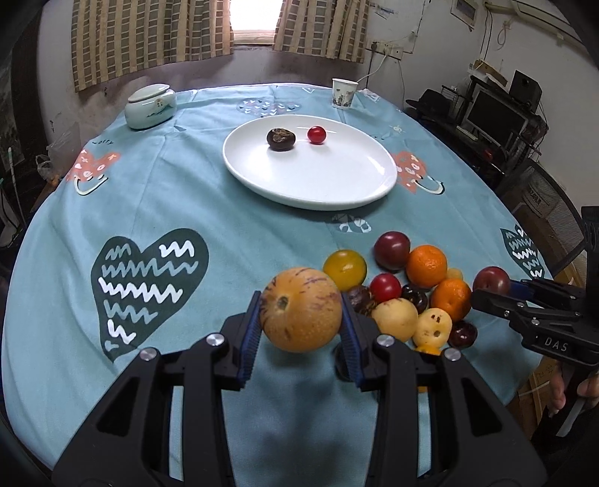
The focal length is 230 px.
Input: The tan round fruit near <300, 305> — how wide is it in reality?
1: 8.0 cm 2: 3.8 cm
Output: 2: 3.8 cm
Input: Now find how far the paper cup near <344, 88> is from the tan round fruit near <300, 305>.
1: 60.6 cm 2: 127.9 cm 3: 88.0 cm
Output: 1: 60.6 cm
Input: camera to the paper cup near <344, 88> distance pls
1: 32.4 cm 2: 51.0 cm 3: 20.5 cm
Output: 2: 51.0 cm
